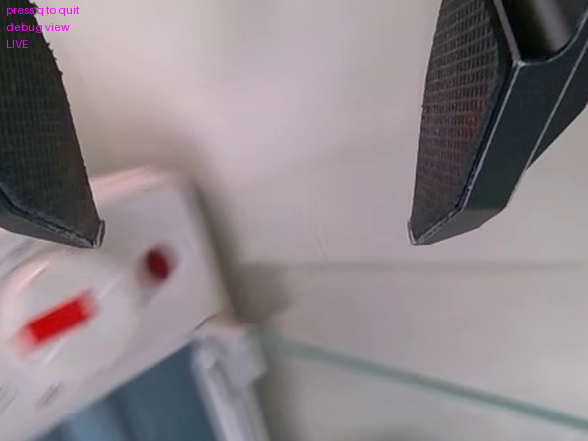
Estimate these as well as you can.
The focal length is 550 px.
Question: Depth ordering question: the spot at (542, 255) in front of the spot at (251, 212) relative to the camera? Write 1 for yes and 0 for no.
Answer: 1

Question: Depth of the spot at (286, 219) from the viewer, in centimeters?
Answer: 22.8 cm.

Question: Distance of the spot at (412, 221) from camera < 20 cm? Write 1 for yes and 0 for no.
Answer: 1

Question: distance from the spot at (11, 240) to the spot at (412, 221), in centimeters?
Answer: 13.4 cm.

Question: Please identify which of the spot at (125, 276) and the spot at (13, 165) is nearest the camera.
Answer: The spot at (13, 165).

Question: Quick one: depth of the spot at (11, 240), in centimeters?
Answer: 17.8 cm.

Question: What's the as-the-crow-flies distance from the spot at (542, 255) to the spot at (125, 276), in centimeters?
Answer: 13.1 cm.

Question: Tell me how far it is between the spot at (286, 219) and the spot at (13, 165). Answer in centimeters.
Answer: 15.5 cm.

